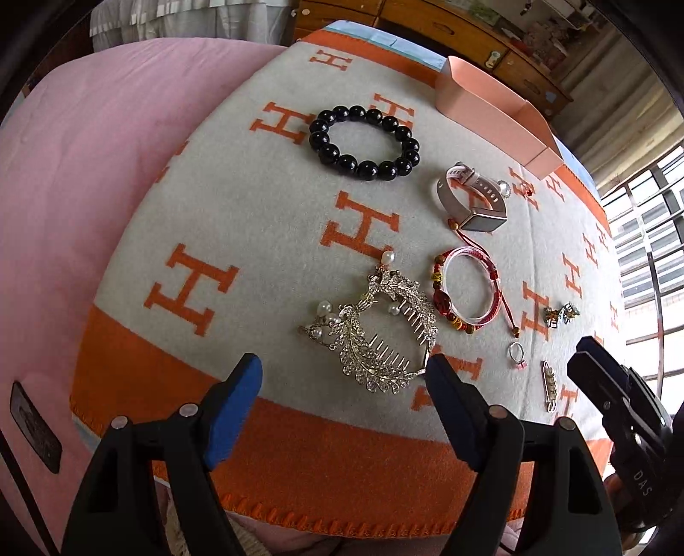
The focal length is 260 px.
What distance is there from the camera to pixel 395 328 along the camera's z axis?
0.156 metres

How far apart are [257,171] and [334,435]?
0.575ft

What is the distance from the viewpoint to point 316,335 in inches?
5.65

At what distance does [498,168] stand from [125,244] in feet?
1.148

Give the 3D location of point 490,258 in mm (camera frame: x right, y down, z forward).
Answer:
(122, -25, 188)

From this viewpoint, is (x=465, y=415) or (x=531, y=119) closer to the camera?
(x=465, y=415)

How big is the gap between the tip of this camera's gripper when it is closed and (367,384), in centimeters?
2.8

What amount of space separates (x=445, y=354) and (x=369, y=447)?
0.076 metres

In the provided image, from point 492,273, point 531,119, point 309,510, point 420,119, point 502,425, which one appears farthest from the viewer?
point 531,119

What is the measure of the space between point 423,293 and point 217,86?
50.0 cm

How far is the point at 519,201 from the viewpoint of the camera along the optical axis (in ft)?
0.734

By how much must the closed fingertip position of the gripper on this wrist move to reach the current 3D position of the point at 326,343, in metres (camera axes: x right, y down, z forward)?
(-0.007, -0.005, 0.014)

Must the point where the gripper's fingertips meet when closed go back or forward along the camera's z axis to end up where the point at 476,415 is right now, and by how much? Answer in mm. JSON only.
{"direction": "back", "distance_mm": 60}

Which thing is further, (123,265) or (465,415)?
(123,265)

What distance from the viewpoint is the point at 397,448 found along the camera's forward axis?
0.136 meters

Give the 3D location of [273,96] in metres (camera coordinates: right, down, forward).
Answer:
(-0.062, -0.177, 0.188)

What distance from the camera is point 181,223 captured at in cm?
14.3

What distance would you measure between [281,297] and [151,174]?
0.314m

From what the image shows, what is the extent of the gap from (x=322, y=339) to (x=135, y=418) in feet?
0.420

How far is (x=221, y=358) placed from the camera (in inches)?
5.12

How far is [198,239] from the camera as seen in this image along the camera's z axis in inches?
5.64

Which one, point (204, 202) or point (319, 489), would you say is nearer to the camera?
point (319, 489)

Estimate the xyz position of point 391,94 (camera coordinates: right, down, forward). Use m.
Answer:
(0.055, -0.211, 0.224)

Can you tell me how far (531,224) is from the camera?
0.718 ft

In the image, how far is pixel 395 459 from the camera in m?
0.134

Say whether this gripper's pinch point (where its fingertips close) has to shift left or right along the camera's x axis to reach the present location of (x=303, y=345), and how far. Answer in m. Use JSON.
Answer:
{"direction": "left", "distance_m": 0.020}

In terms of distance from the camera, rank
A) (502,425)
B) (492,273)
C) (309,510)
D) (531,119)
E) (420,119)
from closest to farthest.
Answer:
(502,425), (309,510), (492,273), (420,119), (531,119)
